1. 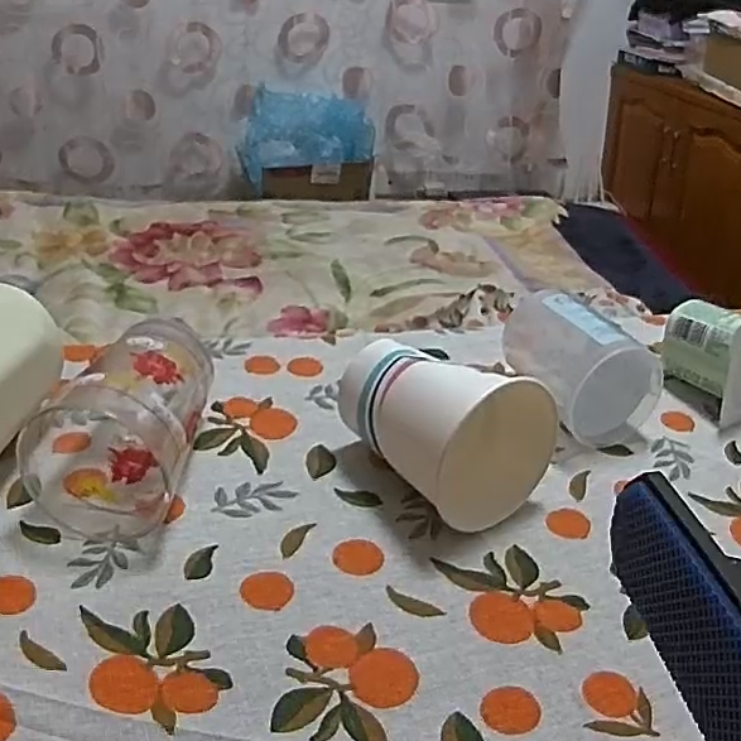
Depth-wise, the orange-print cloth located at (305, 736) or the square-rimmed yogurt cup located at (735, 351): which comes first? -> the orange-print cloth
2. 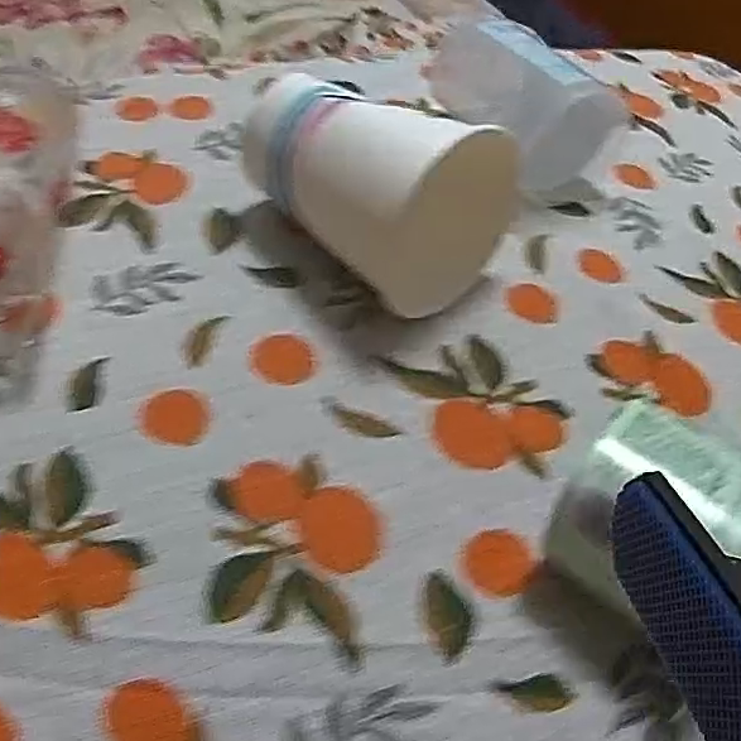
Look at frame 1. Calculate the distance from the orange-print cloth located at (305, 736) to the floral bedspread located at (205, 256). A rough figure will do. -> 1132 mm
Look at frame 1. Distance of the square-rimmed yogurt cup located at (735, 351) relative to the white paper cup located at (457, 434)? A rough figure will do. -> 197 mm
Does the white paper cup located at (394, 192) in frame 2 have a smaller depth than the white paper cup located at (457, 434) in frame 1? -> yes
